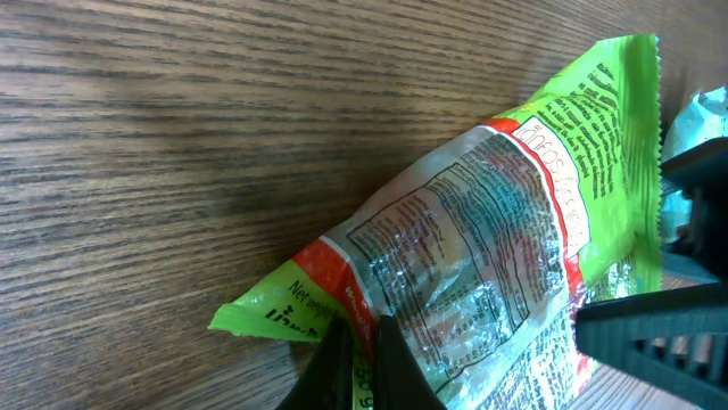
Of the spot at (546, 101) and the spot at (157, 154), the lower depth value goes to the spot at (157, 154).
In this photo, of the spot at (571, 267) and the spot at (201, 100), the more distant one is the spot at (571, 267).
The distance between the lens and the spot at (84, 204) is 7.1 centimeters.
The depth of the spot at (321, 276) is 9.0 centimeters.
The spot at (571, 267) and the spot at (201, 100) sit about 12.0 centimeters from each other.
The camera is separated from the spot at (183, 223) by 8.2 centimeters.
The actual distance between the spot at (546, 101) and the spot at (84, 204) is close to 13.1 centimeters.
